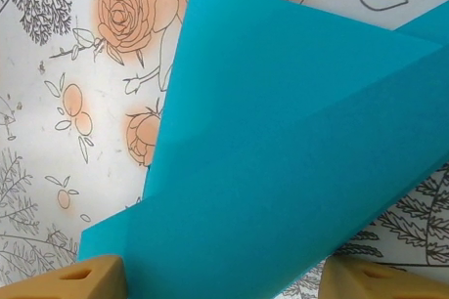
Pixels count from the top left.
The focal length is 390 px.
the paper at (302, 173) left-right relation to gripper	right
